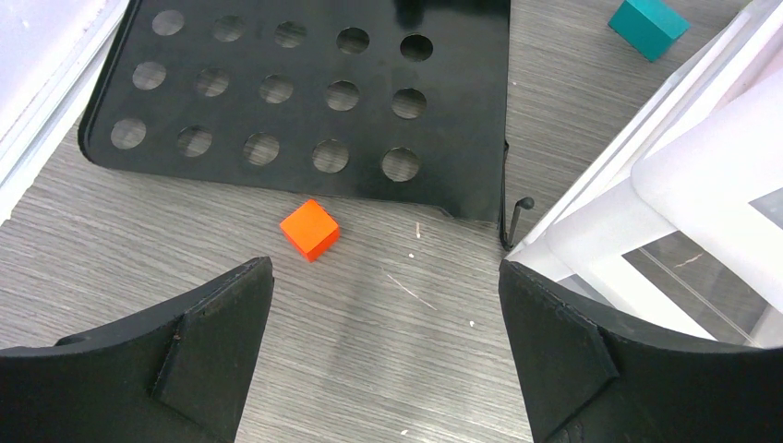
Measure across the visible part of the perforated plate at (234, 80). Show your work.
True size ≈ 28.2 cm
Edges: (96, 87), (505, 111)
Apparent size = sqrt((505 - 96)^2 + (111 - 87)^2) = 410 px
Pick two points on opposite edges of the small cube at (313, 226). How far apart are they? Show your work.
True size ≈ 2.6 cm
Edges: (294, 245), (327, 214)
Apparent size = sqrt((327 - 294)^2 + (245 - 214)^2) = 45 px
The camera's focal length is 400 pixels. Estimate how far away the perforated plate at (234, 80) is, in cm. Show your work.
Depth = focal length * true size / apparent size = 400 * 28.2 / 410 = 27.5 cm
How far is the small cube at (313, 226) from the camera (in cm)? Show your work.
Depth = focal length * true size / apparent size = 400 * 2.6 / 45 = 23.1 cm
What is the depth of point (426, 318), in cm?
24.1
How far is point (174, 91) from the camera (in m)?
0.272
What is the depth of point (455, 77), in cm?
28.8
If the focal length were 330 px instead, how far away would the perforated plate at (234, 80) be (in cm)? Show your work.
Depth = focal length * true size / apparent size = 330 * 28.2 / 410 = 22.7 cm
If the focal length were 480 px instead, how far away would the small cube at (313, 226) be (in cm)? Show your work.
Depth = focal length * true size / apparent size = 480 * 2.6 / 45 = 27.7 cm
